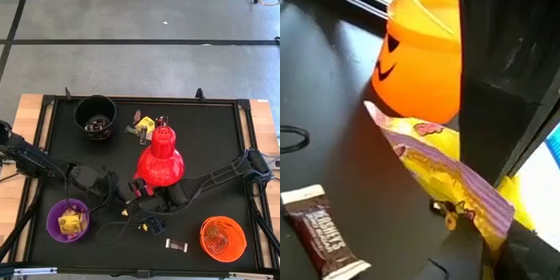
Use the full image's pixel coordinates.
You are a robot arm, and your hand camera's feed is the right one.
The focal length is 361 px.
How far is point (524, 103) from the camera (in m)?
0.104
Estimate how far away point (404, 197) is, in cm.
32.6
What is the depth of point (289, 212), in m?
0.246
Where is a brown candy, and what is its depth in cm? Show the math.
Pixel: (322, 236)
Edge pixels: (295, 190), (349, 279)
Apparent size = √((349 - 295)² + (279 - 190)²) = 104 px
Physical size ≈ 7.5 cm
Depth = focal length · physical size / apparent size = 361 · 7.5 / 104 = 26.0 cm
